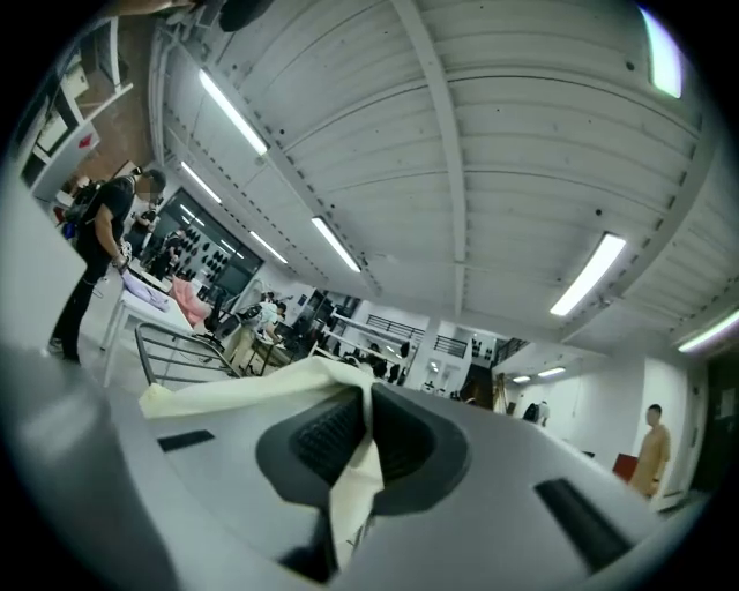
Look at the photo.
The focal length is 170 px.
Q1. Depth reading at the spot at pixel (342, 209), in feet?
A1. 7.5

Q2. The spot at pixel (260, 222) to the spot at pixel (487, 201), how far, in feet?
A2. 14.5

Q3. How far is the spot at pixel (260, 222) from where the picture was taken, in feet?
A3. 11.5

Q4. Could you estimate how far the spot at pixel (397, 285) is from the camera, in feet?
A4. 12.1

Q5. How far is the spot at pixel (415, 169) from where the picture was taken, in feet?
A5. 4.5

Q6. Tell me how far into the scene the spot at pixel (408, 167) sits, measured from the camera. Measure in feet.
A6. 4.6

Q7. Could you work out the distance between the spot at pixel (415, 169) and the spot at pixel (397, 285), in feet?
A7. 8.1

